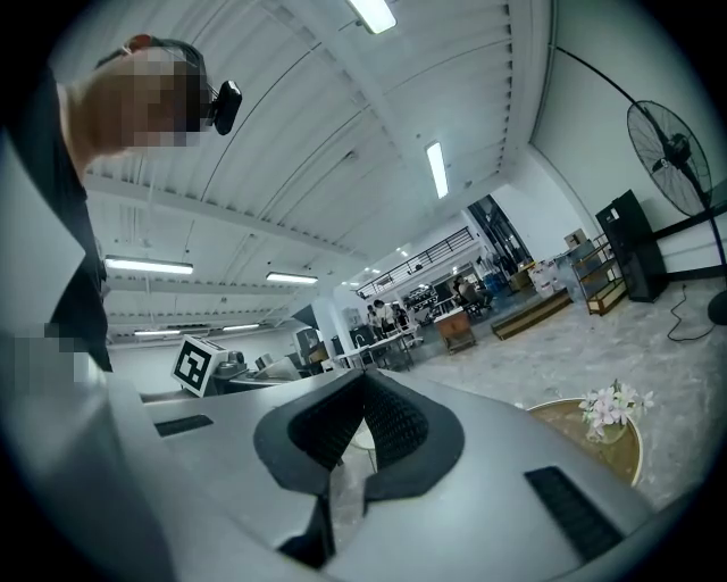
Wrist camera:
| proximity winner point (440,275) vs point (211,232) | point (211,232) |
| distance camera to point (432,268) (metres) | 5.61 |
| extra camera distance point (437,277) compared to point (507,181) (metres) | 2.78 |
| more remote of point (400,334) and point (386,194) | point (400,334) |
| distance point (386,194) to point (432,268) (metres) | 3.67 |
